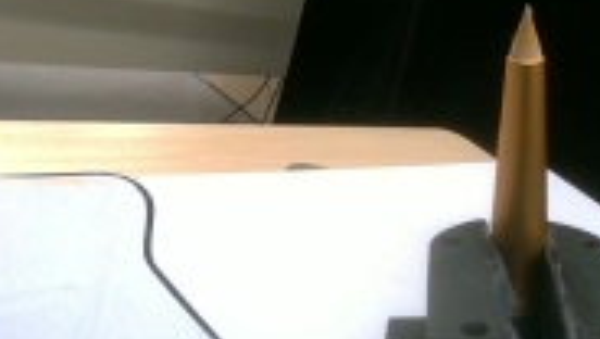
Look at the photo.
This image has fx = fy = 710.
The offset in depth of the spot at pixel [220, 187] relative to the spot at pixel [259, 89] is -1.8 m.
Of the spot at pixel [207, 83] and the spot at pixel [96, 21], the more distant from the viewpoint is the spot at pixel [207, 83].
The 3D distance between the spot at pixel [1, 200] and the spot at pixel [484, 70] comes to 1.5 m.
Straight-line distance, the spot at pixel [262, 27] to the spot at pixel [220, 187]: 1.6 m.
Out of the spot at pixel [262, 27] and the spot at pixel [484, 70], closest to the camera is the spot at pixel [484, 70].
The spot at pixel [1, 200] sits 0.2 m from the camera.
